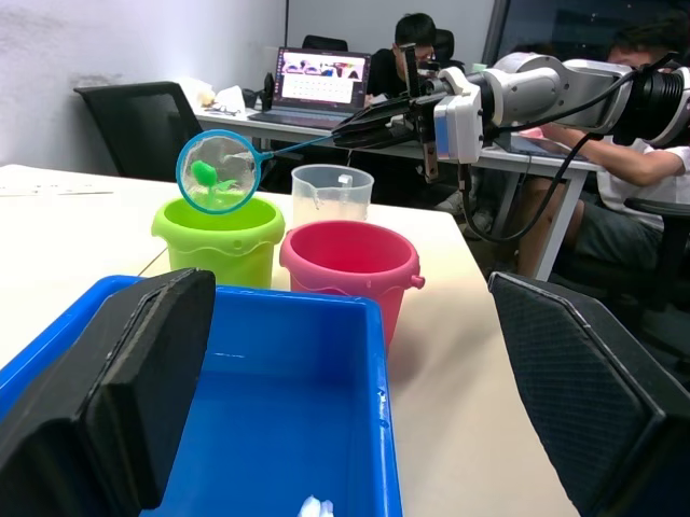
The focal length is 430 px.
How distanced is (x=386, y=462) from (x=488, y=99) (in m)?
0.31

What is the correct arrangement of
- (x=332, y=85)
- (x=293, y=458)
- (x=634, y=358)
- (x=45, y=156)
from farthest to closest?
(x=332, y=85) → (x=45, y=156) → (x=293, y=458) → (x=634, y=358)

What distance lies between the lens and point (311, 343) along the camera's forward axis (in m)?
0.30

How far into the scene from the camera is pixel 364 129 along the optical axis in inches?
15.31

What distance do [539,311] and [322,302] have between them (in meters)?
0.23

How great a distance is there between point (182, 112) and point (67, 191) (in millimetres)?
593

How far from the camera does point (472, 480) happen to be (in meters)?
0.28

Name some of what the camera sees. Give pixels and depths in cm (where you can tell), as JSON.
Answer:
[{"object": "clear cup", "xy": [332, 194]}, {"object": "green fish", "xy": [206, 173], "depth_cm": 38.3}]

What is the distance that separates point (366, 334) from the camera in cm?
27.7

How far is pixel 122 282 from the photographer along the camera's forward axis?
300 millimetres

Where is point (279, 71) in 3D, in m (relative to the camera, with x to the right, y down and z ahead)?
(-0.233, -0.697, 1.592)

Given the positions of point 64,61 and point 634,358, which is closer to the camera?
point 634,358

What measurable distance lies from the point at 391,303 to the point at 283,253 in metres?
0.10

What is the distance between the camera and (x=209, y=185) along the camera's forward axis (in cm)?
38.9

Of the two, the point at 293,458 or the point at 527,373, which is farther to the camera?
the point at 293,458

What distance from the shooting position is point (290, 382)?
1.022 feet

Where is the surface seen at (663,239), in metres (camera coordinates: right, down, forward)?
(0.863, -0.043, 1.112)

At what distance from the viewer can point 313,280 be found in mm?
326
